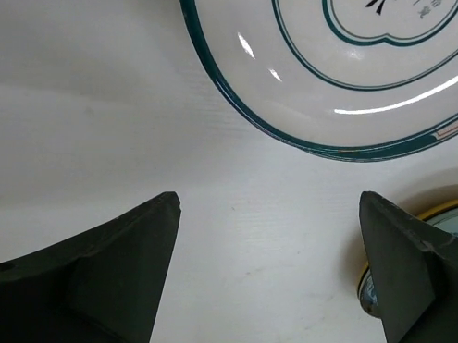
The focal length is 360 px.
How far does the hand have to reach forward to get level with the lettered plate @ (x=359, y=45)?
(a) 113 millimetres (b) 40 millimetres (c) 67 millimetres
(c) 67 millimetres
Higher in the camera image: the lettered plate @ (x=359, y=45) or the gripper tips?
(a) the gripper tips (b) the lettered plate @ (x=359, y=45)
(b) the lettered plate @ (x=359, y=45)
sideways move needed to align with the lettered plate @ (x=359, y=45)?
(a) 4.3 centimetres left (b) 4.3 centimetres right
(b) 4.3 centimetres right
